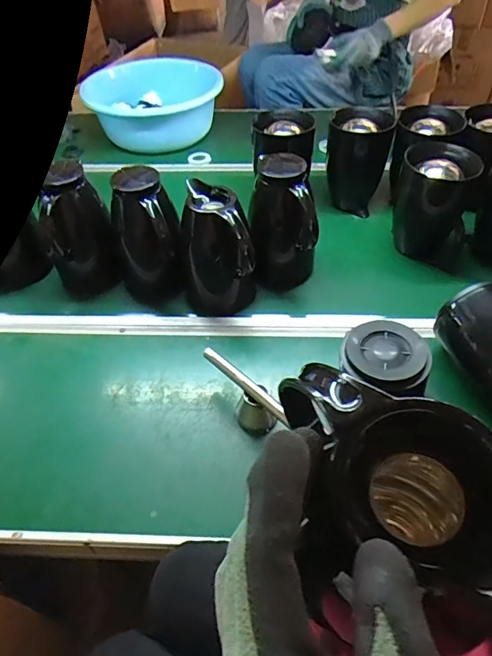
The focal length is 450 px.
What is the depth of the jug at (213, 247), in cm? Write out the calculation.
Edges: (212, 185), (223, 316)
Physical span ≈ 22.5 cm
Apparent span = √((223 − 212)² + (316 − 185)²) = 131 px
Depth = focal length × physical span ÷ apparent span = 450 × 22.5 ÷ 131 = 77.3 cm
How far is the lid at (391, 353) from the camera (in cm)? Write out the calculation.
Edges: (340, 358), (431, 358)
Physical span ≈ 12.8 cm
Apparent span = 431 − 340 = 91 px
Depth = focal length × physical span ÷ apparent span = 450 × 12.8 ÷ 91 = 63.3 cm
